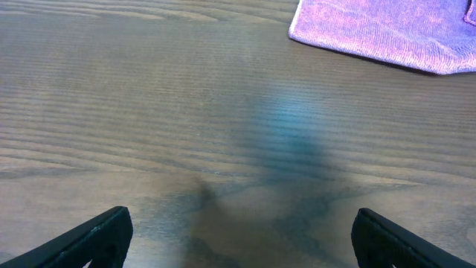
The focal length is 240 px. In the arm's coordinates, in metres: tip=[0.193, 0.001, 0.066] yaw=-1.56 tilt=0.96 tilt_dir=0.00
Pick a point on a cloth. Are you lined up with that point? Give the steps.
Cloth: at (413, 33)
Going straight down, the gripper lands at: (237, 239)
Error right in the picture ≈ 0.184 m
Error up in the picture ≈ 0.199 m
Picture right, in the arm's axes = (cos(yaw), sin(yaw)) = (cos(-1.56), sin(-1.56)) = (0.011, -1.000)
Picture up, in the arm's axes = (-sin(yaw), cos(yaw)) = (1.000, 0.011)
Move = error right * picture right + error up * picture up = 0.184 * (0.011, -1.000) + 0.199 * (1.000, 0.011) = (0.201, -0.182) m
Target = tip + move = (0.193, 0.001) + (0.201, -0.182) = (0.394, -0.181) m
Length of the move = sqrt(0.201^2 + (-0.182)^2) = 0.271 m
Lined up (within 0.02 m)? 0.271 >= 0.02, so no
